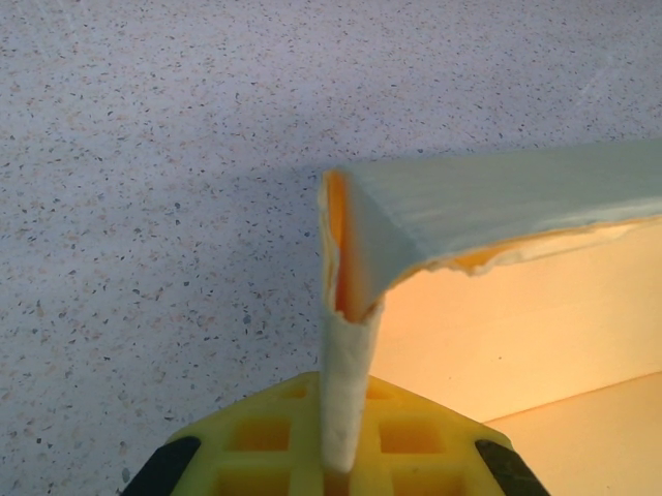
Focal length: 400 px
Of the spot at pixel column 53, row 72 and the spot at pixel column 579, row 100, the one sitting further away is the spot at pixel column 579, row 100.
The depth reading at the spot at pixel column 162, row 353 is 7.9 inches.
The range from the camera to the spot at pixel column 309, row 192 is 10.2 inches.
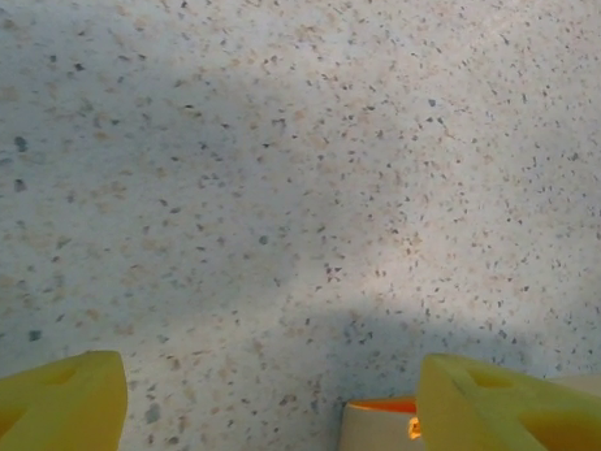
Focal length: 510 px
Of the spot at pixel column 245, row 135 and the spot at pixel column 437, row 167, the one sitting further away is the spot at pixel column 437, row 167.
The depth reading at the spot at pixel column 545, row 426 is 2.9 inches.
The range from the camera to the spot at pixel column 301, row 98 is 7.5 inches.
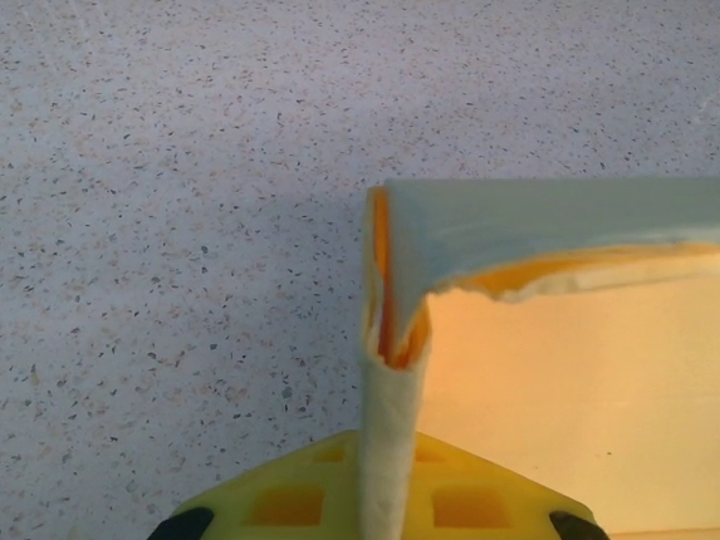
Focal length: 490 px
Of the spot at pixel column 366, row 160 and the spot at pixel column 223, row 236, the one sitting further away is the spot at pixel column 366, row 160.
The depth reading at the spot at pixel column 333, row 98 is 12.3 inches.
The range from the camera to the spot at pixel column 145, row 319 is 8.7 inches.
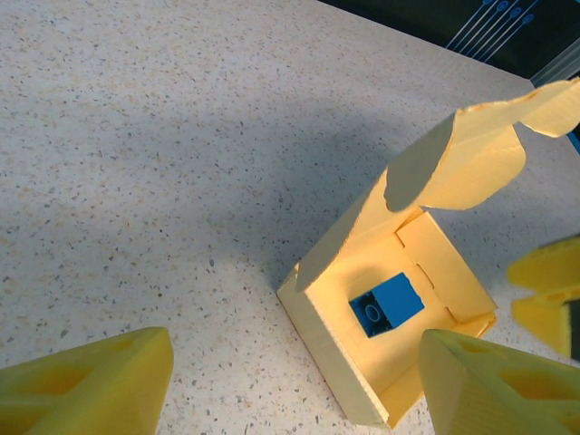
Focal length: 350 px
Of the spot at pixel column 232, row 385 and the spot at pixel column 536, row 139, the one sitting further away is the spot at pixel column 536, row 139.
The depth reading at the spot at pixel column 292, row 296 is 9.4 inches.
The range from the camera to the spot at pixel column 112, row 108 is 10.9 inches.
